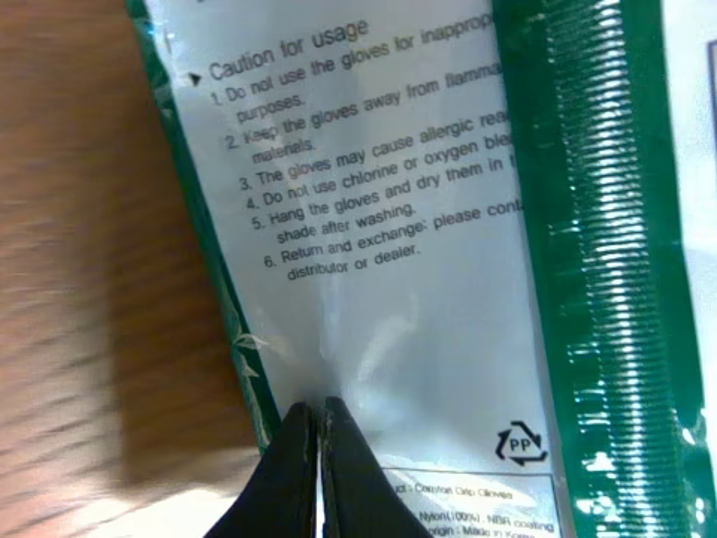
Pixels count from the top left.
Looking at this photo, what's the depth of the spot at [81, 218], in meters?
It's roughly 0.083m from the lens.

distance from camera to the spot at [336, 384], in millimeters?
It's about 95mm away.

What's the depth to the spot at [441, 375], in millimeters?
About 96mm.

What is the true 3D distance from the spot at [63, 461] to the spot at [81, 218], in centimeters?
Roughly 4.8cm in a straight line.

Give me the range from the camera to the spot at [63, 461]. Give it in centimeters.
It's about 8.9cm away.

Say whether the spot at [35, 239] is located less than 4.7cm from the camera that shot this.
no

